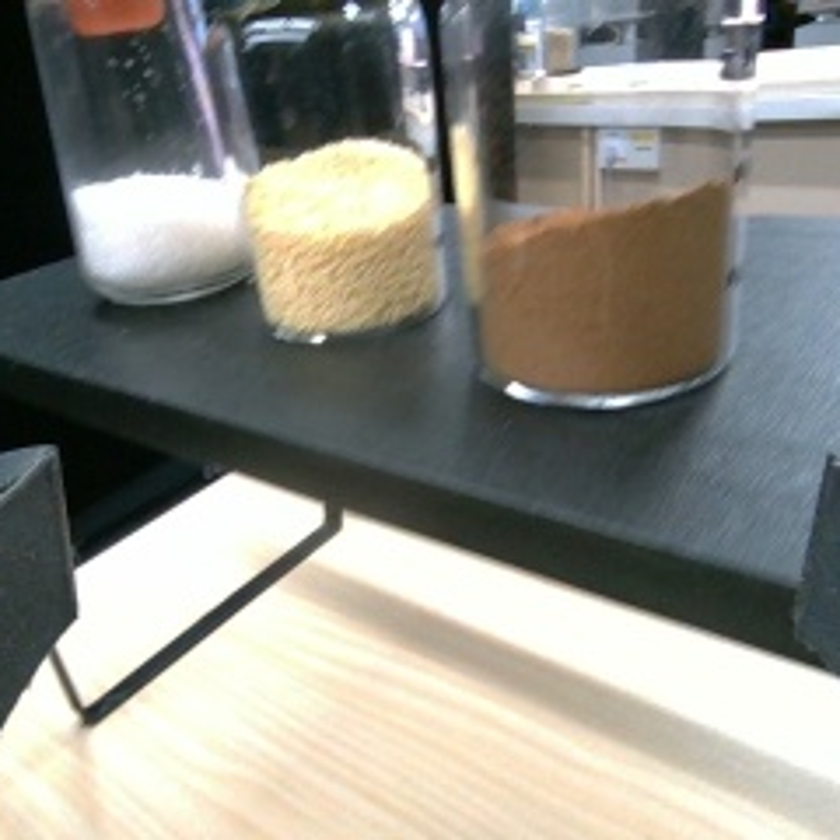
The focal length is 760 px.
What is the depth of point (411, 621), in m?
0.425
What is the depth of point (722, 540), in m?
0.117
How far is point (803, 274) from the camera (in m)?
0.210
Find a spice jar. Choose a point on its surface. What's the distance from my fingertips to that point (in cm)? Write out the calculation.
Where the fingertips would meet: at (419, 465), depth ≈ 11.2 cm
Spice jar: at (600, 253), depth ≈ 14.5 cm
Ahead = object depth − fingertip depth = 14.5 − 11.2 = 3.3 cm
Right of the fingertips ≈ 3.7 cm
Down from the fingertips ≈ -3.8 cm
Straight-line distance = √(ahead² + right² + down²) = √(3.3² + 3.7² + (-3.8)²) = 6.2 cm
